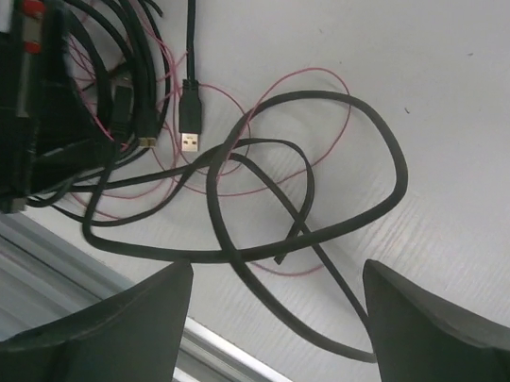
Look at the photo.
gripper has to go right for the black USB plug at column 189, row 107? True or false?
false
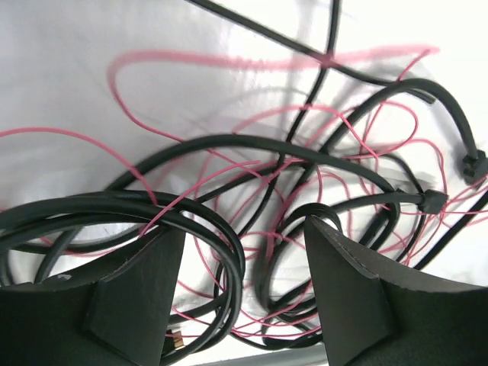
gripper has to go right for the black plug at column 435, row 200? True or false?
true
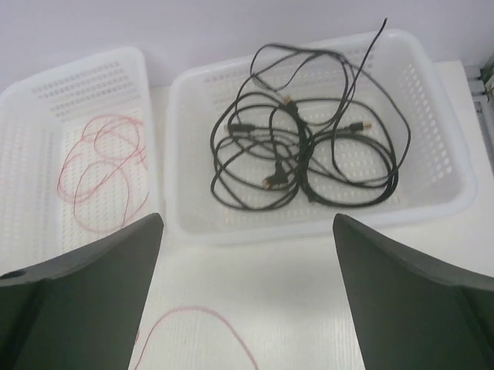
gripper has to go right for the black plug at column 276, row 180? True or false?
true
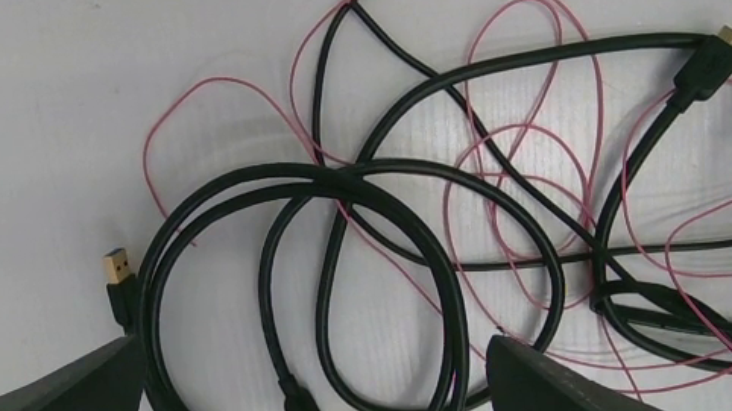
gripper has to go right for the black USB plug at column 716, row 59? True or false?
true
